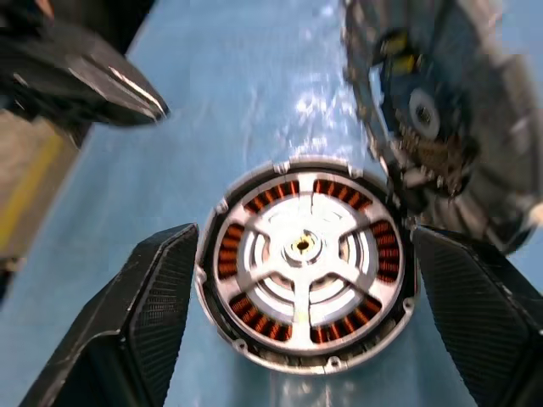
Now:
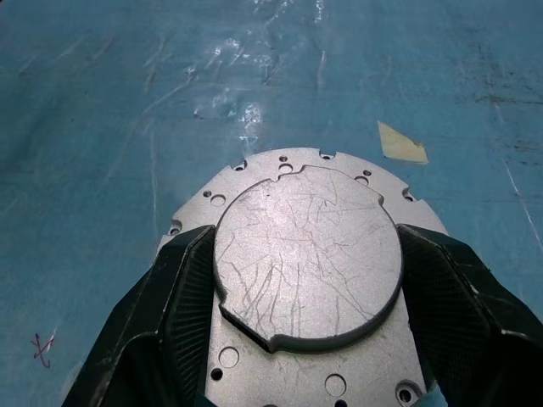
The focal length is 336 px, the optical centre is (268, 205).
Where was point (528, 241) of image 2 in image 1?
out of view
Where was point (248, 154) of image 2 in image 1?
hidden
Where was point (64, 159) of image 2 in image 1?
hidden
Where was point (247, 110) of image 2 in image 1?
hidden
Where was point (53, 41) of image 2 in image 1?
[160, 109]
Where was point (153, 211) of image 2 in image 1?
hidden
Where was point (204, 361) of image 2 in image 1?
on the gripper
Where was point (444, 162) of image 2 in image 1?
out of view
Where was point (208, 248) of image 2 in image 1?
on the gripper
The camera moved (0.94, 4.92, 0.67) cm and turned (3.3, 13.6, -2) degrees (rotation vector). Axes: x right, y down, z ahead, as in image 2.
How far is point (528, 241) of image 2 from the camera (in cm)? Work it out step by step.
Same point in image 1: out of view, so can't triangulate
Depth ≈ 15.7 cm
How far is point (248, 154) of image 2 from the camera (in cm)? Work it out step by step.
Same point in image 1: hidden, so can't triangulate
Depth ≈ 17.5 cm
